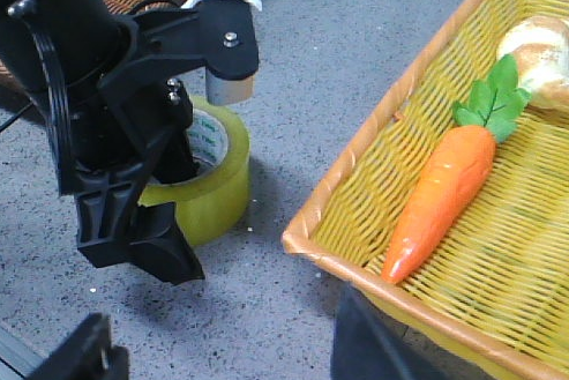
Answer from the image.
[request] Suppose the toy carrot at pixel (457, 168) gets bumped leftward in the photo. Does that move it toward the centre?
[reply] yes
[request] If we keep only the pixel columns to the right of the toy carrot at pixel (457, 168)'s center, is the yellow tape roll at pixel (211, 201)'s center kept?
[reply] no
